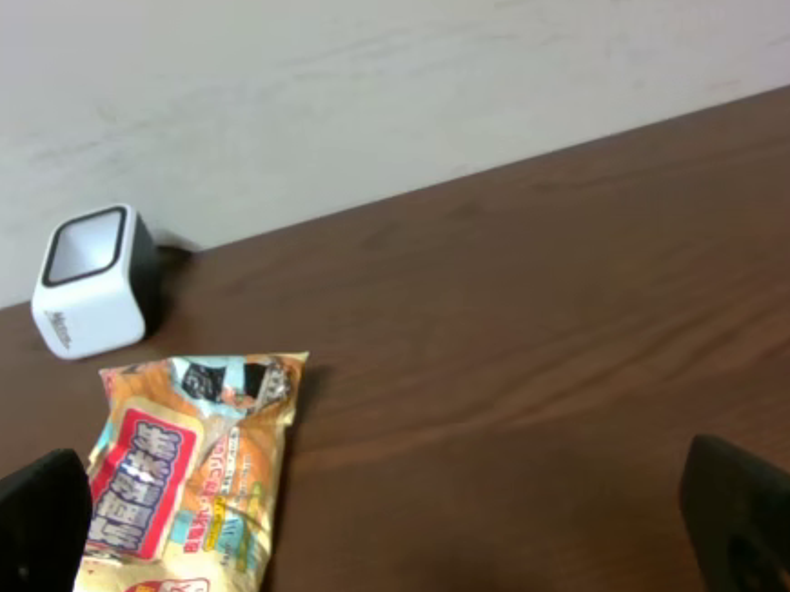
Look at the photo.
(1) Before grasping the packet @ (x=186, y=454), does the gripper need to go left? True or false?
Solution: true
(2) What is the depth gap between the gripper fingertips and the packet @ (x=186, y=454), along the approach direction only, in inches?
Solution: 6.8 in
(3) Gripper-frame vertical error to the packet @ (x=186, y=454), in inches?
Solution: 5.5 in down
